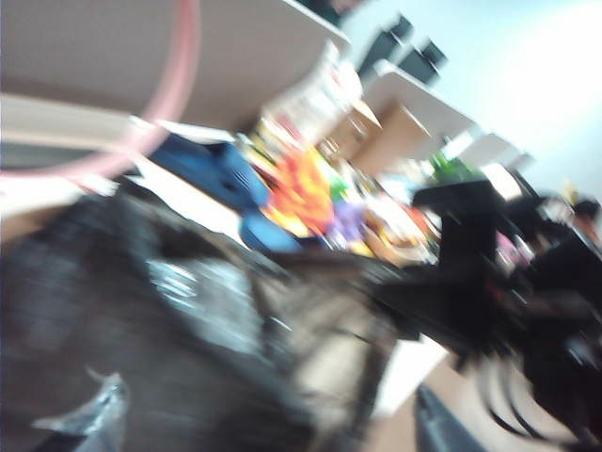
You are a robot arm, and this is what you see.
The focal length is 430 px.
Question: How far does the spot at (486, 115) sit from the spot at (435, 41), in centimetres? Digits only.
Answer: 95.7

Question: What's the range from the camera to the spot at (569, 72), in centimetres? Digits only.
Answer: 383.0

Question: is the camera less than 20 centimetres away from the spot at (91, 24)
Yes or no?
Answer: No

